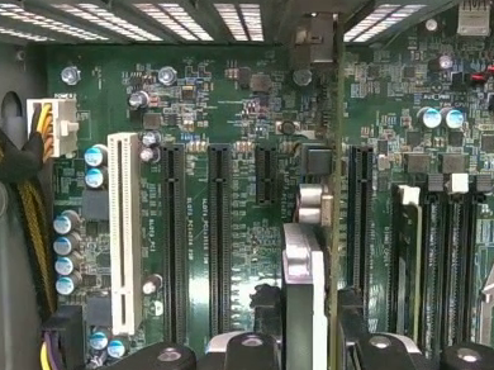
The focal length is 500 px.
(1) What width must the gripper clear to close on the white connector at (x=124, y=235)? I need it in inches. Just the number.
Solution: 0.5
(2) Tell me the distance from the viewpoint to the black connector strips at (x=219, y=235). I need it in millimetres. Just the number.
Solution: 222
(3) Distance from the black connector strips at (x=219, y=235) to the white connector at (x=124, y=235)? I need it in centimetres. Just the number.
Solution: 4.1
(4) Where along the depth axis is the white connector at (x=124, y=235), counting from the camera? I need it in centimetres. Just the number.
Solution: 21.1
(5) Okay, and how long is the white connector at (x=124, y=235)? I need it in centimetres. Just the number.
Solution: 8.6
